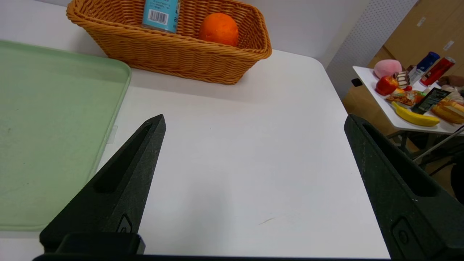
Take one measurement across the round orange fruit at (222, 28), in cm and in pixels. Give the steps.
Real size ≈ 6.4 cm
Opposite edges: (201, 24), (238, 31)
Size in the image = √((238 − 201)² + (31 − 24)²) = 38 px
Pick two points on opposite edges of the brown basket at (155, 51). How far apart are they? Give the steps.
Real size ≈ 26.8 cm
Opposite edges: (96, 42), (269, 42)
Size in the image = 269 − 96 = 173 px
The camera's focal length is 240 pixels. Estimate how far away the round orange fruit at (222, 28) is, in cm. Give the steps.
Distance = focal length × real size ÷ size in the image = 240 × 6.4 ÷ 38 = 40.4 cm
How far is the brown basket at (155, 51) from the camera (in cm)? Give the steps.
Distance = focal length × real size ÷ size in the image = 240 × 26.8 ÷ 173 = 37.2 cm
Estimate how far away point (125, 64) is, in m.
0.381
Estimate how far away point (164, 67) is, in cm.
40.0
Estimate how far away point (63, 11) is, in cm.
46.5
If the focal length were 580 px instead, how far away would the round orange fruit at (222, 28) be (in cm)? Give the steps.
Distance = focal length × real size ÷ size in the image = 580 × 6.4 ÷ 38 = 97.7 cm
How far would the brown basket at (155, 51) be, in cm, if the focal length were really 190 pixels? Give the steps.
Distance = focal length × real size ÷ size in the image = 190 × 26.8 ÷ 173 = 29.4 cm
